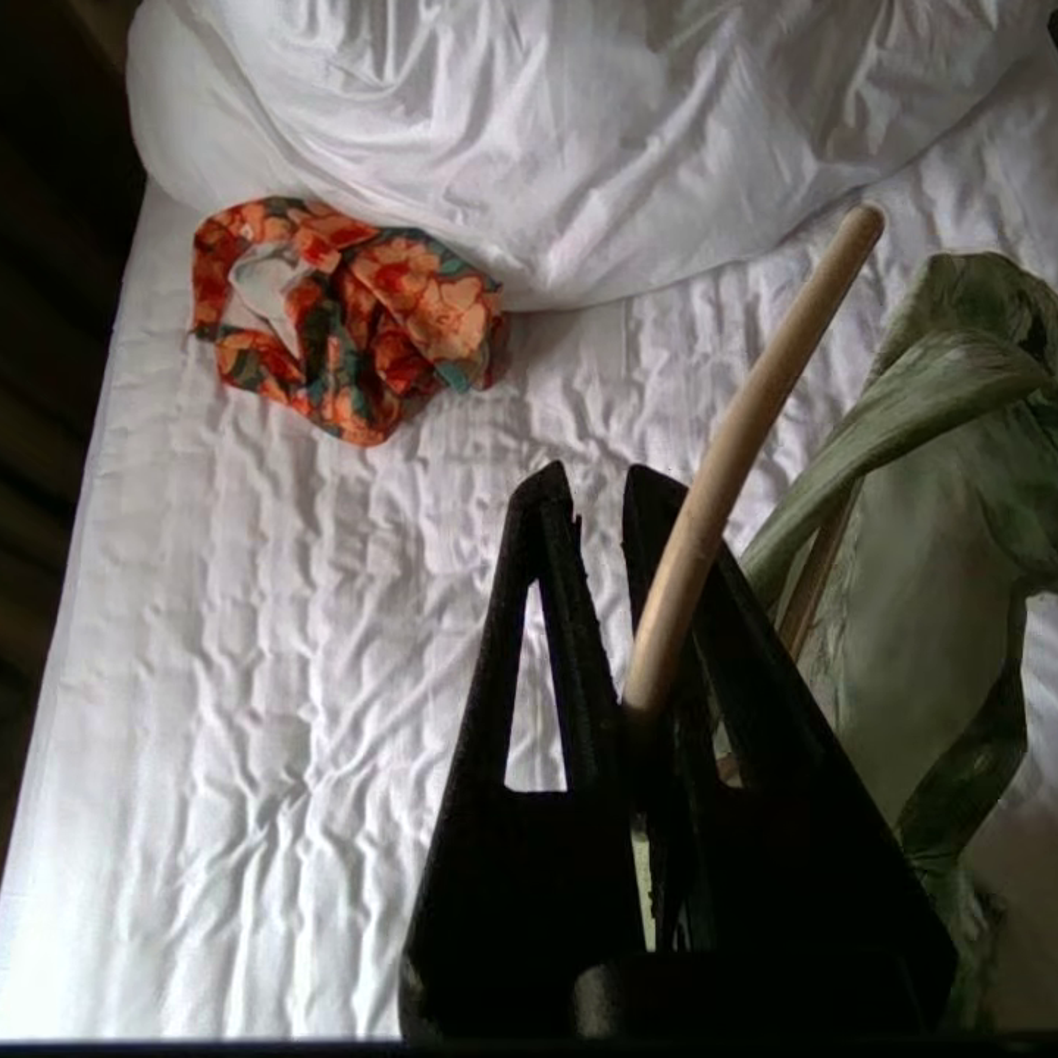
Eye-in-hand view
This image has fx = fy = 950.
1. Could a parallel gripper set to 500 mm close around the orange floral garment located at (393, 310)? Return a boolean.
true
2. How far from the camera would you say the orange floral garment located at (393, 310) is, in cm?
Around 98.5 cm.
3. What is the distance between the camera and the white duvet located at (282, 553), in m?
The white duvet located at (282, 553) sits about 1.019 m away.
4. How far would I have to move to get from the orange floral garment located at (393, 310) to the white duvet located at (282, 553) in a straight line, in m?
It comes to 0.284 m.
